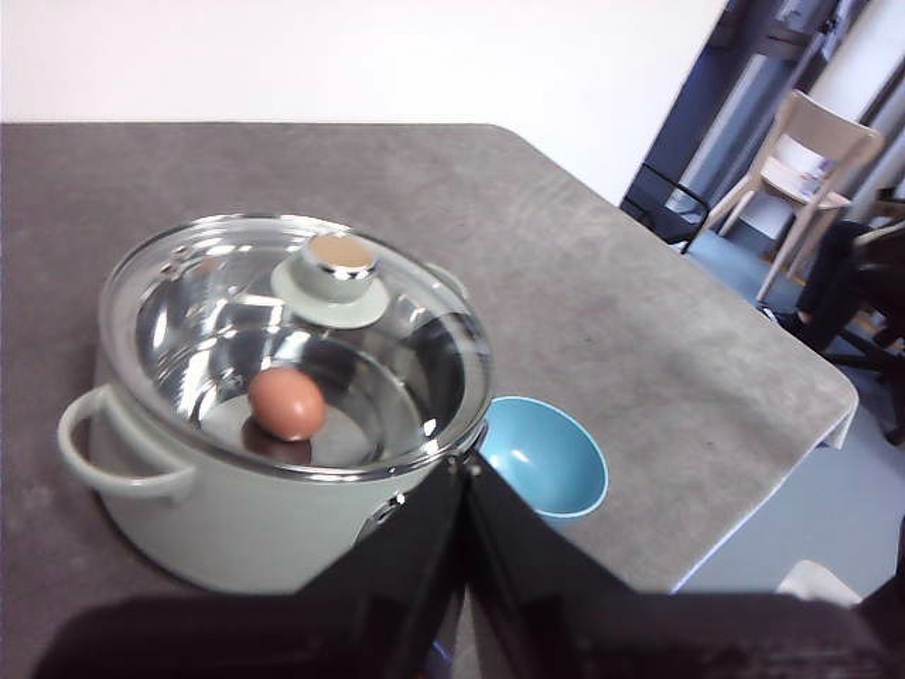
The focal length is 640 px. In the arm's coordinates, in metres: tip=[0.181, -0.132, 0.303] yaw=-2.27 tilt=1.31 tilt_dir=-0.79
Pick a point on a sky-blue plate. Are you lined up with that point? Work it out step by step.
Sky-blue plate: pixel (542, 454)
Going straight down, the gripper lands: below the picture
Gap right in the picture ~ 0.158 m
Gap up in the picture ~ 0.291 m
Picture right, in the arm's axes = (cos(yaw), sin(yaw)) = (cos(-2.27), sin(-2.27)) = (-0.644, -0.765)
Picture up, in the arm's axes = (-sin(yaw), cos(yaw)) = (0.765, -0.644)
Move = gap right * picture right + gap up * picture up = 0.158 * (-0.644, -0.765) + 0.291 * (0.765, -0.644) = (0.121, -0.308) m
Goal = tip + move = (0.181, -0.132) + (0.121, -0.308) = (0.302, -0.440) m
Length of the move = sqrt(0.121**2 + (-0.308)**2) = 0.331 m
Lined up (within 0.02 m)? 0.331 >= 0.02, so no
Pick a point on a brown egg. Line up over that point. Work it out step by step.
Brown egg: pixel (287, 402)
Going straight down, the gripper lands: below the picture
Gap right in the picture ~ -0.053 m
Gap up in the picture ~ 0.220 m
Picture right, in the arm's axes = (cos(yaw), sin(yaw)) = (cos(-2.27), sin(-2.27)) = (-0.644, -0.765)
Picture up, in the arm's axes = (-sin(yaw), cos(yaw)) = (0.765, -0.644)
Move = gap right * picture right + gap up * picture up = -0.053 * (-0.644, -0.765) + 0.220 * (0.765, -0.644) = (0.202, -0.101) m
Goal = tip + move = (0.181, -0.132) + (0.202, -0.101) = (0.383, -0.233) m
Length of the move = sqrt(0.202**2 + (-0.101)**2) = 0.226 m
Lined up to begin with (within 0.02 m)? 0.226 >= 0.02, so no
